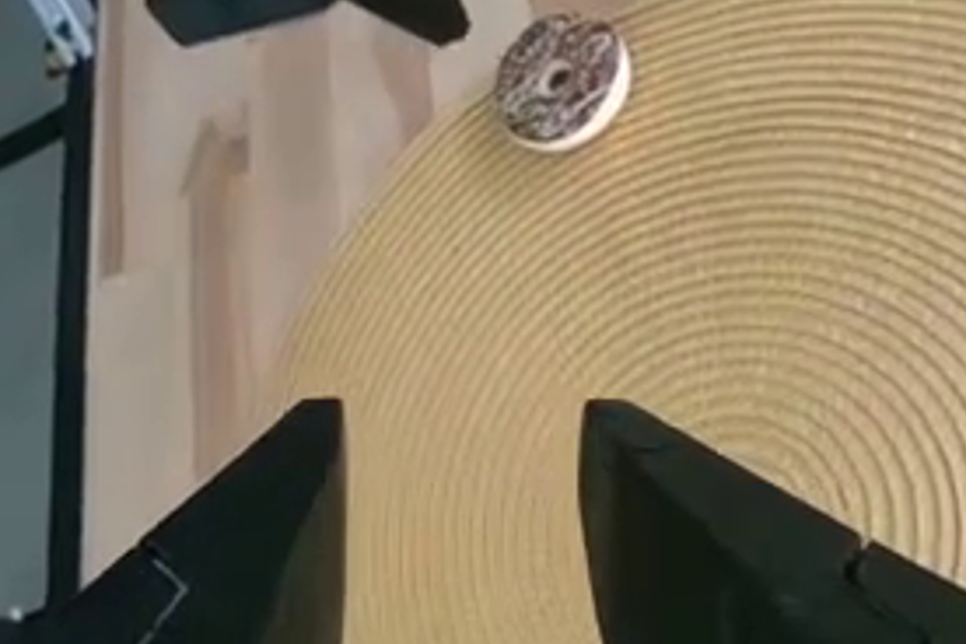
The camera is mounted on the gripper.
What's the minimum gripper opening that fits around the sprinkled chocolate donut at <565, 68>?

4.5 cm

